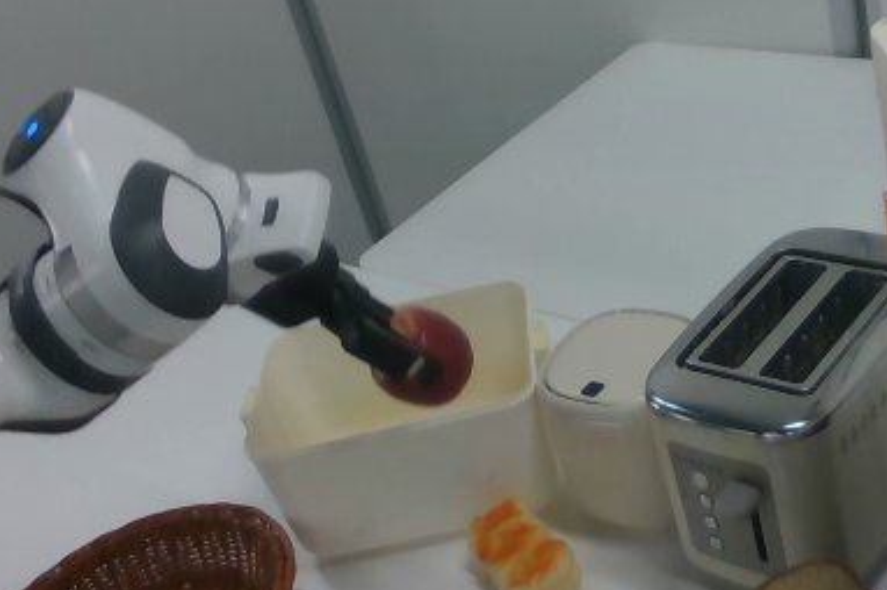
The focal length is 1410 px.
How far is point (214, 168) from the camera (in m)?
0.97
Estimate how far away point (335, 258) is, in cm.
104.1
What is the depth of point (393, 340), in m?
1.04
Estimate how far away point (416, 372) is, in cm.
109.0
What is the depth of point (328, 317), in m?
1.04
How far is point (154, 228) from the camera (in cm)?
85.7
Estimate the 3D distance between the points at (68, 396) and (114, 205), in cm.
12.7
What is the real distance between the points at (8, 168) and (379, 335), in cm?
27.7
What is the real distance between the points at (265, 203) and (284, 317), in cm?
9.8
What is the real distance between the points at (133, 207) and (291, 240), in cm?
11.6
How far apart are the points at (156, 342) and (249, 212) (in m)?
0.13
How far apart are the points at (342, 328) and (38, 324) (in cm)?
23.0
